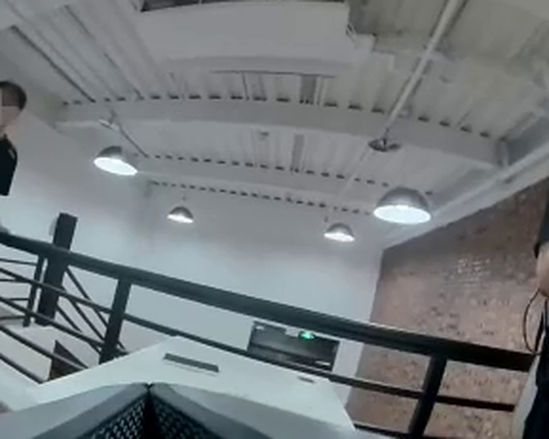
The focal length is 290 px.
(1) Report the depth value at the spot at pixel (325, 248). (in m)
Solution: about 6.535 metres
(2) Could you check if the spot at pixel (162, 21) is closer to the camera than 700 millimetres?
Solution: no
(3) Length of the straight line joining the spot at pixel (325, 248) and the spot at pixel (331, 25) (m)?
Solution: about 5.124 metres
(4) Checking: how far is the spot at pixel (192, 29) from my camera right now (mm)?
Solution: about 1852 millimetres
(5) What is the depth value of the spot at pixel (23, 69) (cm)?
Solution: about 247.5 centimetres
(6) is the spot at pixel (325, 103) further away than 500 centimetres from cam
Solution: no
